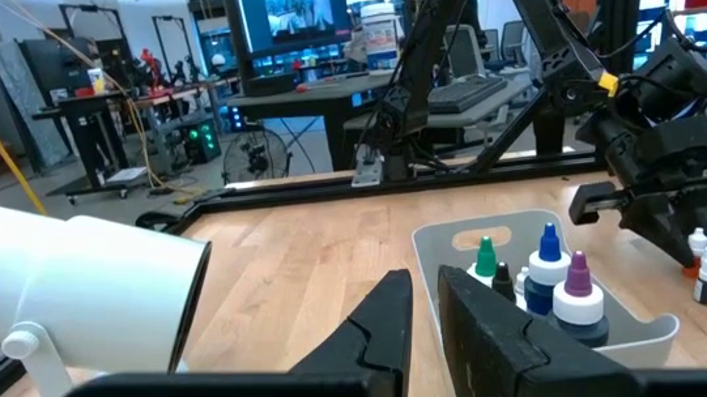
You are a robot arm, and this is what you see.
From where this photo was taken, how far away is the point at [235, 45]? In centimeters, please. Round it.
120 cm
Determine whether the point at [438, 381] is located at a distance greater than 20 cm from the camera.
yes
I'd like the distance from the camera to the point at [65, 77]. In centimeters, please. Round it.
372 cm
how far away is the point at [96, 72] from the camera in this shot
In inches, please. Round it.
146 in
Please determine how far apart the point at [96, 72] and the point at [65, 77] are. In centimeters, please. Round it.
26 cm
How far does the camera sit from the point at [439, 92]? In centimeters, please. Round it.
115 cm
